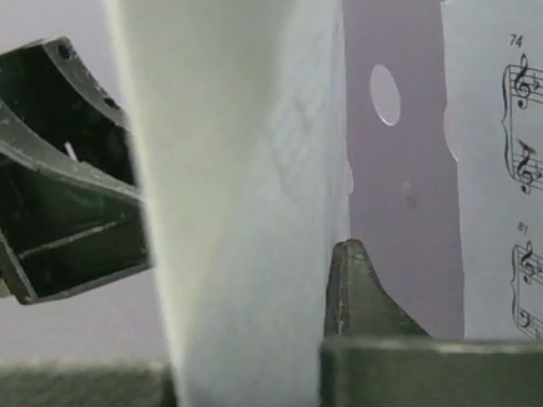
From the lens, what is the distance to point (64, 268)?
0.957 ft

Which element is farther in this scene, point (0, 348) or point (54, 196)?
point (0, 348)

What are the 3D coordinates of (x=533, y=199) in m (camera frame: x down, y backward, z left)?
(-0.001, -0.139, -0.059)

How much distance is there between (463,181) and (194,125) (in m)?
0.114

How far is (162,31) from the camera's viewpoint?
2.36 inches

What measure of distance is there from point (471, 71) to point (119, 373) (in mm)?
129

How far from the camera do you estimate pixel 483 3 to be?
5.25 inches

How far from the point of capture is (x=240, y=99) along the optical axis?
0.066 meters

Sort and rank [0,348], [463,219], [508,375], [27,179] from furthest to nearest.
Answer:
[0,348]
[27,179]
[463,219]
[508,375]

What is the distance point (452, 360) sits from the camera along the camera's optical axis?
0.033 m

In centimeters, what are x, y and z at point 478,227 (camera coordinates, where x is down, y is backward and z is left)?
(0.6, -16.3, -5.4)

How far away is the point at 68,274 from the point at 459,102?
0.200 meters

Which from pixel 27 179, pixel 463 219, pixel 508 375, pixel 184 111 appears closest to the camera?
pixel 508 375

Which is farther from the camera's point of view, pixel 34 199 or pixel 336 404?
pixel 34 199

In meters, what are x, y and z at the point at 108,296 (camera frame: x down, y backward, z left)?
(0.111, -0.814, 0.192)

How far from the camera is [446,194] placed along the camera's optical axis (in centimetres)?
18.8

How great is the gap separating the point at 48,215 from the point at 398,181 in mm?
152

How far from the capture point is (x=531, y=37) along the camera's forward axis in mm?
123

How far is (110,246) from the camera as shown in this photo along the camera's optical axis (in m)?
0.289

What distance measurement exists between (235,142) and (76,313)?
2.593 ft

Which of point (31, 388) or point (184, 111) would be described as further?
point (184, 111)

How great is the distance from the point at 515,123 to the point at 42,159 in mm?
202

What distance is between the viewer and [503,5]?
5.02 inches
